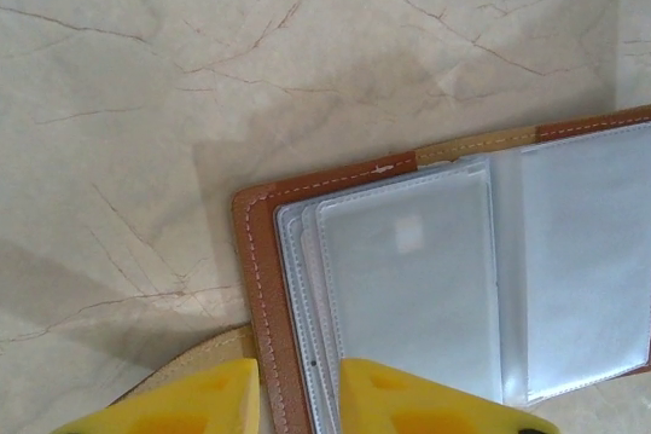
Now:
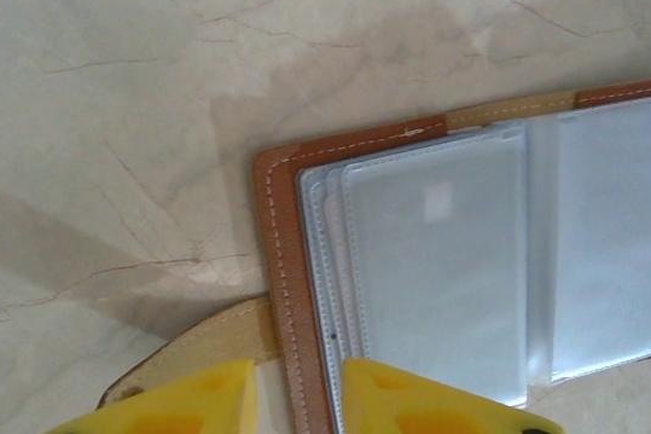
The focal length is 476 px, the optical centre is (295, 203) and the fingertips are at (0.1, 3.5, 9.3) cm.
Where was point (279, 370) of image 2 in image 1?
[262, 397]
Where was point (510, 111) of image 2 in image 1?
[476, 146]
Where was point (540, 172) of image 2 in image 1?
[505, 203]
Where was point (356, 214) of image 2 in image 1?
[331, 247]
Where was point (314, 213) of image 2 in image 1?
[291, 247]
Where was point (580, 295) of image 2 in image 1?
[551, 317]
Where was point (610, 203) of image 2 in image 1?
[574, 231]
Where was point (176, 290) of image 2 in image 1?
[162, 322]
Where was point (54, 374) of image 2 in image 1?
[46, 405]
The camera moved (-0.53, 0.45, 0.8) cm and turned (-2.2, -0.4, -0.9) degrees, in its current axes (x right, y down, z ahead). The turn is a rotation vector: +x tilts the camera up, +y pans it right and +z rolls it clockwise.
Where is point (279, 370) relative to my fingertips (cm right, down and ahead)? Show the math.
In image 1: (262, 397)
Lens distortion: small
With the camera's turn undone = (262, 397) rotated by (2.2, 0.4, 0.9) degrees = (263, 375)
Parallax in x = 263 - 279 = -16 px
Pixels from centre = 263 - 295 = -32 px
Depth = (focal length * move right - pixels from centre * move ahead) / parallax = (476 * (-0.53) - (-32) * 0.8) / (-16) = (-252.28 - (-25.6)) / (-16) = -226.68 / (-16) = 14.2 cm
Right of the camera = (x - centre x) * depth / focal length = (279 - 295) * 14.2 / 476 = -0.5 cm
Down from the camera = (y - centre y) * depth / focal length = (370 - 203) * 14.2 / 476 = 5.0 cm
From the fingertips = (right, down, depth) - fingertips = (-0.5, 5.0, 14.2) - (0.1, 3.5, 9.3) = (-0.6, 1.5, 4.9) cm
Is that point where the fingertips would close? no
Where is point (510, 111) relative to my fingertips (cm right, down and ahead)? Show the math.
In image 1: (476, 146)
Lens distortion: small
With the camera's turn undone = (476, 146) rotated by (2.2, 0.4, 0.9) degrees = (482, 130)
Parallax in x = 482 - 510 = -28 px
Pixels from centre = 482 - 295 = 187 px
Depth = (focal length * move right - pixels from centre * move ahead) / parallax = (476 * (-0.53) - 187 * 0.8) / (-28) = (-252.28 - 149.6) / (-28) = -401.88 / (-28) = 14.4 cm
Right of the camera = (x - centre x) * depth / focal length = (510 - 295) * 14.4 / 476 = 6.5 cm
Down from the camera = (y - centre y) * depth / focal length = (111 - 203) * 14.4 / 476 = -2.8 cm
From the fingertips = (right, down, depth) - fingertips = (6.5, -2.8, 14.4) - (0.1, 3.5, 9.3) = (6.4, -6.3, 5.1) cm
Is that point where the fingertips would close? no
